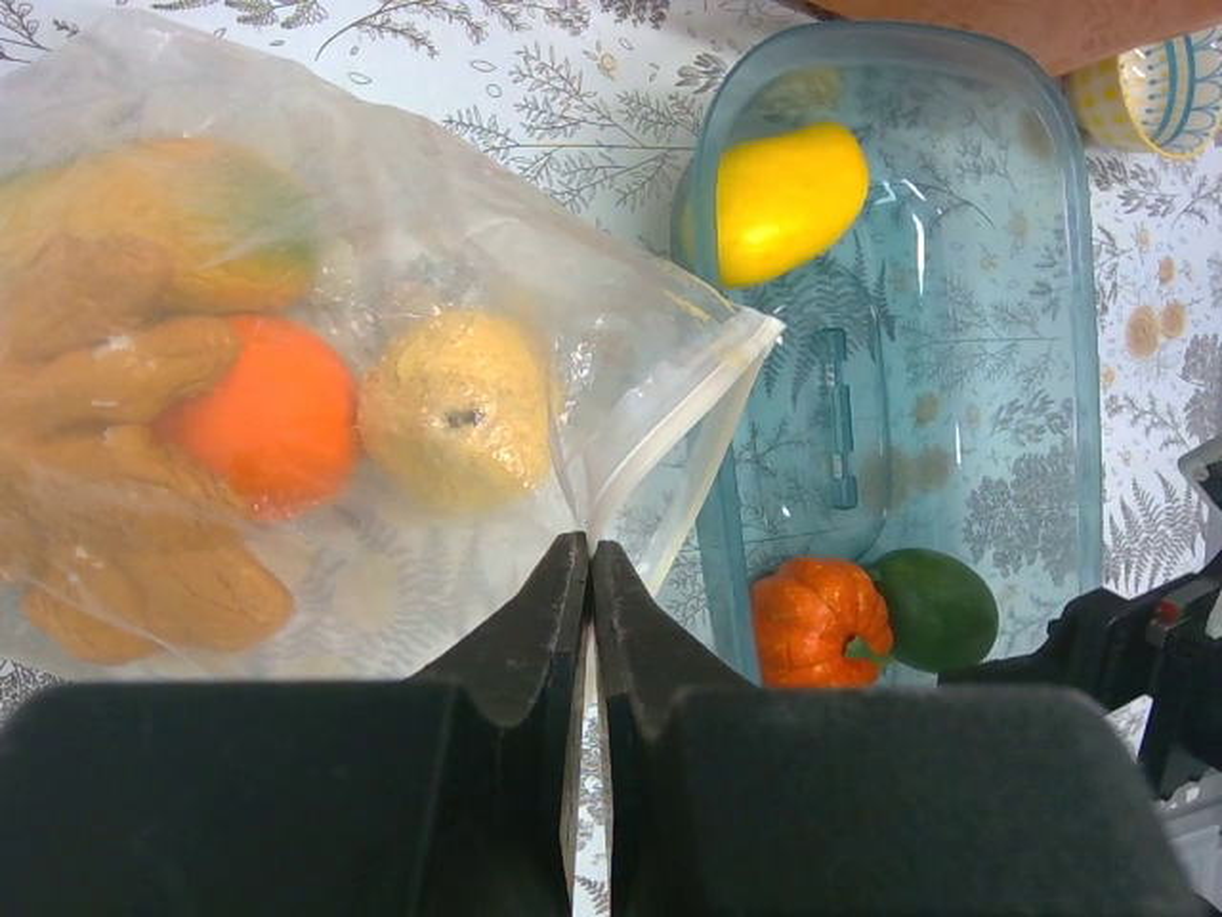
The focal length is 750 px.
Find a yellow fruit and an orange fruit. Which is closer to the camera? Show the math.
Yellow fruit: at (791, 190), depth ≈ 34.2 cm
Orange fruit: at (273, 428), depth ≈ 23.9 cm
Comparison: 23.9 < 34.2
Answer: orange fruit
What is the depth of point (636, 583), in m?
0.116
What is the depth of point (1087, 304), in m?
0.407
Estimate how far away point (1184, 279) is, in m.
0.578
